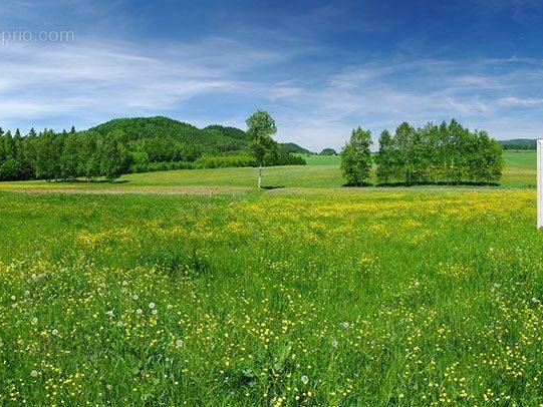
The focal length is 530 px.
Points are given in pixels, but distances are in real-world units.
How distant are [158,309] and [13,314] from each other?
1919mm

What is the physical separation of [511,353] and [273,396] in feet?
8.57

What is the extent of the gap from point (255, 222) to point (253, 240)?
601cm

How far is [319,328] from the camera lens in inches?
261

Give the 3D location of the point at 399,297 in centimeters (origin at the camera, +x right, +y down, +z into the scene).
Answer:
(200, 147, 803)

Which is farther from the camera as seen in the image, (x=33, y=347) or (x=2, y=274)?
(x=2, y=274)

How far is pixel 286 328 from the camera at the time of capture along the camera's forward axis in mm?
6116

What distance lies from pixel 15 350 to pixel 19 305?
192cm

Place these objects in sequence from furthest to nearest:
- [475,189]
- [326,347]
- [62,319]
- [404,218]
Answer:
1. [475,189]
2. [404,218]
3. [62,319]
4. [326,347]

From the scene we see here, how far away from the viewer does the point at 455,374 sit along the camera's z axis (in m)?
5.00

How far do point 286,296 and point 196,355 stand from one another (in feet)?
9.46

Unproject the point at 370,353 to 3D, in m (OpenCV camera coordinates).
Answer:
(1.08, 1.63, 5.62)

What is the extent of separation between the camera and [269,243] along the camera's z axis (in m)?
14.1

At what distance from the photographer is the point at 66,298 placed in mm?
8403

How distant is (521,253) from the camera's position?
11.5 metres

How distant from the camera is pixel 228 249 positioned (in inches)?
522

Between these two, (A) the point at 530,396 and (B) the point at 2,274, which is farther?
(B) the point at 2,274

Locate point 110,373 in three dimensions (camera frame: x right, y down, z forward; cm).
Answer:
(-157, 168, 538)

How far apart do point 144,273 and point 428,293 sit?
17.3 ft

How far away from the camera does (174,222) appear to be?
814 inches

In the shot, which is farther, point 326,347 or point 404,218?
point 404,218

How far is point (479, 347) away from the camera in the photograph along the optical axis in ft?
18.9

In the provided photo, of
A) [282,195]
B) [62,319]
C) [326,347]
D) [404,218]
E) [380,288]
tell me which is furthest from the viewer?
[282,195]
